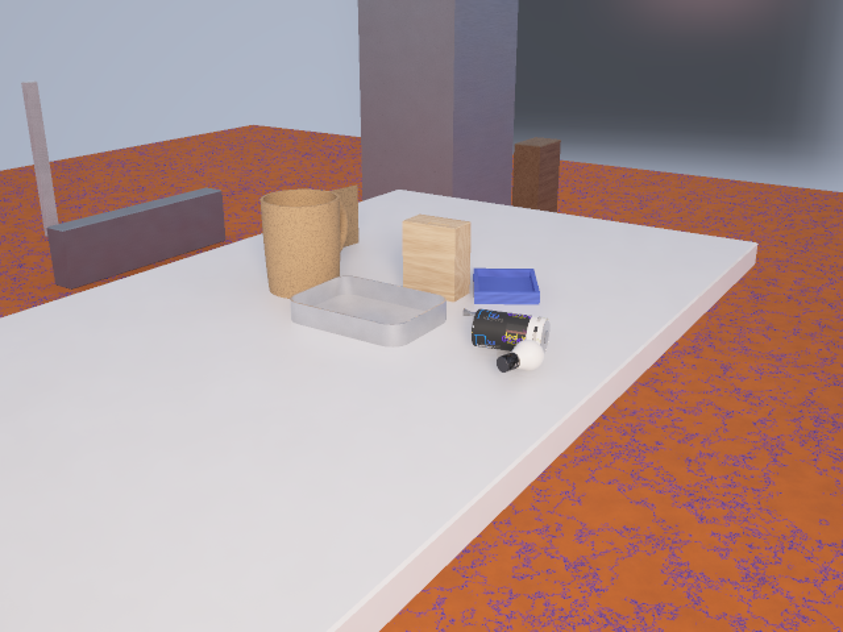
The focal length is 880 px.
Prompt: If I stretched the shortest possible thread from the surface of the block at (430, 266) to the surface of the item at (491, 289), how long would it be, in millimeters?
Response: roughly 4 mm

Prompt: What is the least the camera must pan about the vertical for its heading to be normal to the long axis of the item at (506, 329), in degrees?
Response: roughly 21°

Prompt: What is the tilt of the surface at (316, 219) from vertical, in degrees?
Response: roughly 0°

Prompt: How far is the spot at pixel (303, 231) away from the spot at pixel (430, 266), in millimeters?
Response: roughly 130 mm

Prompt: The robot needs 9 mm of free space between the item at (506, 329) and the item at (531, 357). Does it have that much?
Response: no

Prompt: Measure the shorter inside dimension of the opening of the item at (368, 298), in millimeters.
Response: roughly 90 mm

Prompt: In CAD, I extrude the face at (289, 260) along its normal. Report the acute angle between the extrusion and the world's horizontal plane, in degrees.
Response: roughly 2°

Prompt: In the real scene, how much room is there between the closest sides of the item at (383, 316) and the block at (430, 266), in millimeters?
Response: roughly 36 mm

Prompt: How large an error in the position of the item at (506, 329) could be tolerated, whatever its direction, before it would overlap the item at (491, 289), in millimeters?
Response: roughly 89 mm

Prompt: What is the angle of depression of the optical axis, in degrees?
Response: roughly 21°

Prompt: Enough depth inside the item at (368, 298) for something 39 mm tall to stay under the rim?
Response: no

